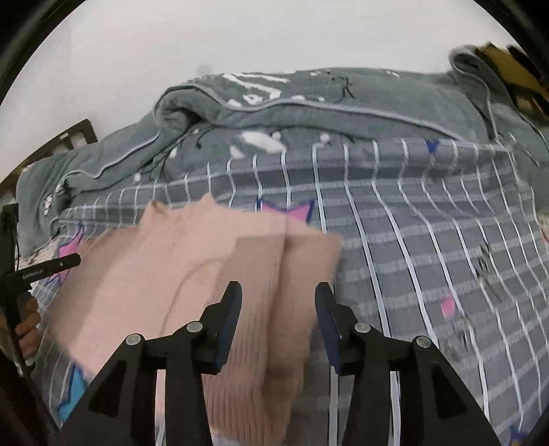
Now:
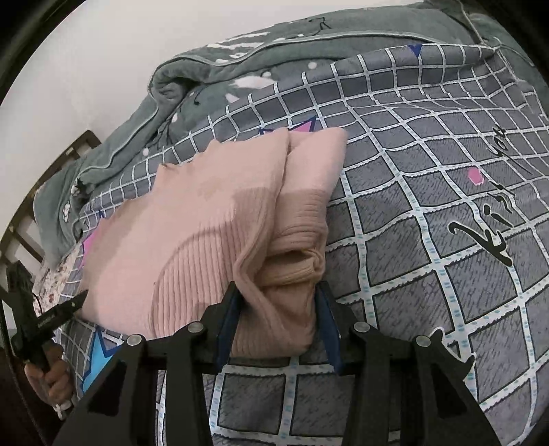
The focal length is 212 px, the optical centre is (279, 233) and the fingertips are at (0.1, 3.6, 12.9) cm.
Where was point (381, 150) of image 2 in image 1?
[370, 264]
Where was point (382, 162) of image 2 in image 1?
[369, 282]
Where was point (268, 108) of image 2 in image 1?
[270, 176]
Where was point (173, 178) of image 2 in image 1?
[161, 224]
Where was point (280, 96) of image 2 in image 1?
[285, 169]
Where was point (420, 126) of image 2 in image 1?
[413, 240]
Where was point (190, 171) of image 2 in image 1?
[179, 224]
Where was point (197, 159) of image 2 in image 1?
[189, 212]
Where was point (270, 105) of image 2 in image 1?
[272, 174]
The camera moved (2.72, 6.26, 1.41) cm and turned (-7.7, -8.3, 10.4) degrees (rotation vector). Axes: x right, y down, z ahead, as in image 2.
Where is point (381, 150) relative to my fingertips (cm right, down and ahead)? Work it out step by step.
Match in image 1: (370, 264)
Lens distortion: too large to triangulate
Estimated depth ~ 16.2 cm
Right of the camera ~ 9.0 cm
Down from the camera ~ -7.4 cm
Offset = (right, down, depth) - fingertips = (9.0, -7.4, 16.2) - (0.1, 3.6, 12.9) = (8.9, -11.0, 3.3) cm
Would closing now pinch that exact spot? no
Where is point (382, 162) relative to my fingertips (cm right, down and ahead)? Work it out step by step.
Match in image 1: (369, 282)
Lens distortion: too large to triangulate
Estimated depth ~ 15.3 cm
Right of the camera ~ 8.6 cm
Down from the camera ~ -5.9 cm
Offset = (right, down, depth) - fingertips = (8.6, -5.9, 15.3) - (0.1, 3.6, 12.9) = (8.5, -9.5, 2.4) cm
Would closing now pinch that exact spot? no
